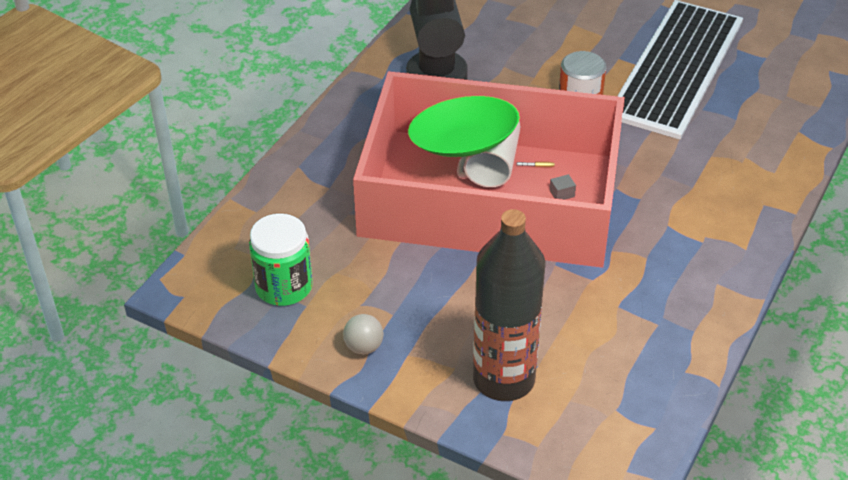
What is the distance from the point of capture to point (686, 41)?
2365 mm

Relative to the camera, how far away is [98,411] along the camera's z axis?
2.662 m

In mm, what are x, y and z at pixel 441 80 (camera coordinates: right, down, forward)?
(28, -255, 2129)

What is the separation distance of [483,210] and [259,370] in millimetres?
402

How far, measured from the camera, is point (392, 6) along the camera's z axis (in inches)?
142.46

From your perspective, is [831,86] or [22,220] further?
[22,220]

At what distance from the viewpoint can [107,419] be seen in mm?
2648

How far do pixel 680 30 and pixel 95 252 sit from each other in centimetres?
139.0

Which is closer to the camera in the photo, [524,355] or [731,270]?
[524,355]

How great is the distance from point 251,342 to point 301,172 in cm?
36.2

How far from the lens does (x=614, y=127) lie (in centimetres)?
204.6

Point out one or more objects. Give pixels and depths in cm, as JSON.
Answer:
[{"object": "ball", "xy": [363, 334], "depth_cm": 184.8}, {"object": "keyboard", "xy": [677, 68], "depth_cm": 231.4}]

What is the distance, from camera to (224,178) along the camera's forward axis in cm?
314.0

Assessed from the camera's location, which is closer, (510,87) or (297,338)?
(297,338)

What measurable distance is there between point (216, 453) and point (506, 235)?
115.5 centimetres

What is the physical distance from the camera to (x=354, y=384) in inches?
72.82

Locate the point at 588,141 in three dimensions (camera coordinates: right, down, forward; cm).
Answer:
(26.7, -16.0, 216.0)

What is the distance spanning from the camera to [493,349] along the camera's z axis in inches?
69.09
